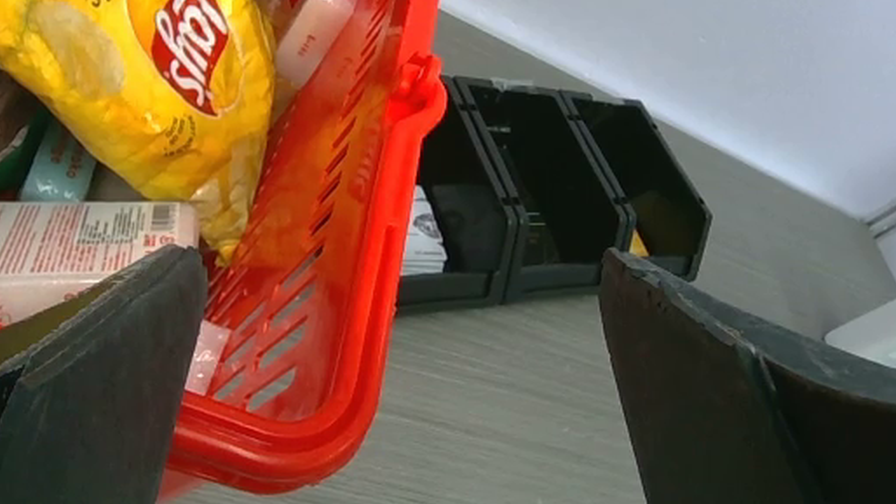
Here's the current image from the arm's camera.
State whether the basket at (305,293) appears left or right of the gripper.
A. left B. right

A

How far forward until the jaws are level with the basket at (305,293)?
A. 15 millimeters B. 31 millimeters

B

